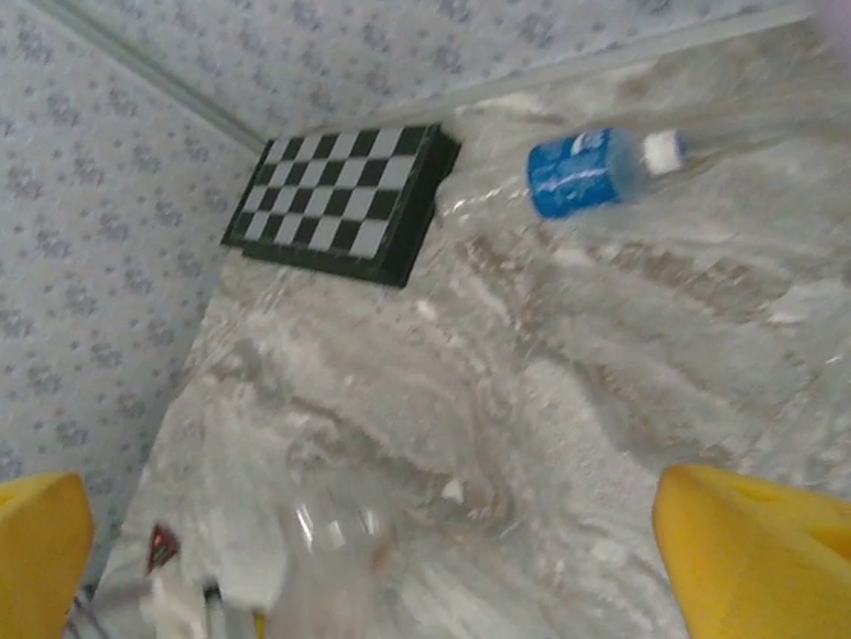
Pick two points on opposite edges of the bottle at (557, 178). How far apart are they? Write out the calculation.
Actual size: about 20.7 cm
Edge pixels: (440, 209), (684, 146)
Size in pixels = sqrt((684 - 440)^2 + (209 - 146)^2) = 252 px
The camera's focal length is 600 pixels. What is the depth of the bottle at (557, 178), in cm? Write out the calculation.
Depth = focal length * actual size / size in pixels = 600 * 20.7 / 252 = 49.3 cm
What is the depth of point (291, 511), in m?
0.608
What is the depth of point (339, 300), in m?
0.695
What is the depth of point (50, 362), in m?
0.809
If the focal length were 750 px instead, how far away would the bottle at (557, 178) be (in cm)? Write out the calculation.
Depth = focal length * actual size / size in pixels = 750 * 20.7 / 252 = 61.6 cm
